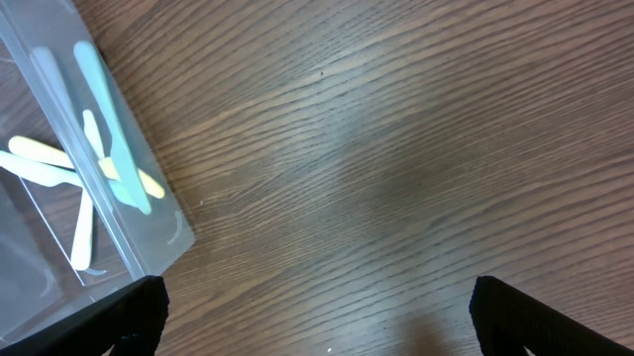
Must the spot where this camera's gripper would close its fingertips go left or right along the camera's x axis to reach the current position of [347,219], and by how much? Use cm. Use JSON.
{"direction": "right", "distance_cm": 3.1}

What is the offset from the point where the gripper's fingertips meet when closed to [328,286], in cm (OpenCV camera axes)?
(1.4, 7.3, 22.1)

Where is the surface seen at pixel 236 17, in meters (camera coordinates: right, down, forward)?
(-0.069, -0.141, 0.283)

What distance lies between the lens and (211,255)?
0.331 m

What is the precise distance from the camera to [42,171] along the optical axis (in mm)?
324

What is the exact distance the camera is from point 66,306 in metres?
0.375

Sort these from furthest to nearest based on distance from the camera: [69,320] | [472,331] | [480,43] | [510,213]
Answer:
[472,331] > [510,213] > [480,43] > [69,320]

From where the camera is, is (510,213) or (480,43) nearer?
(480,43)

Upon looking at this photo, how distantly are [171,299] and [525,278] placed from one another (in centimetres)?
35.3

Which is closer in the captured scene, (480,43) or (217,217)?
(480,43)

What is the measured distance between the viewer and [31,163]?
0.325m

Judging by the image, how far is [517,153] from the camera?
0.265 metres

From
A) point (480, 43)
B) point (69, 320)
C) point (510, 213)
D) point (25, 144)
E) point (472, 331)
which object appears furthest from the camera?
point (25, 144)

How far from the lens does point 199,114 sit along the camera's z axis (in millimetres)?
305

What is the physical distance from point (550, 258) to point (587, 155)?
92 millimetres

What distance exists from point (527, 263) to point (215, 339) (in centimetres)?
32.1

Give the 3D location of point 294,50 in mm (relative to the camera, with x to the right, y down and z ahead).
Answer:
(-17, -110, 280)

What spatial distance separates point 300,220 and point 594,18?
0.284 m

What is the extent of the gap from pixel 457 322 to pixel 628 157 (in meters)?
0.197

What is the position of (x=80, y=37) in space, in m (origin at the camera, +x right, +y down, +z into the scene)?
(-0.219, -0.132, 0.299)

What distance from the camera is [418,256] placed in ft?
0.969

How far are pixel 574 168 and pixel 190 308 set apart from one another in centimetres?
38.8

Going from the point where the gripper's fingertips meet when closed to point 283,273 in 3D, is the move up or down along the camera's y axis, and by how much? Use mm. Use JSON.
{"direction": "down", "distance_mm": 62}

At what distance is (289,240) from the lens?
0.314 metres

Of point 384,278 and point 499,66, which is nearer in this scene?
point 499,66

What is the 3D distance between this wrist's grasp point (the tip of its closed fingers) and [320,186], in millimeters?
205

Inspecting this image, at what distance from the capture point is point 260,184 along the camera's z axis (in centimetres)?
30.8
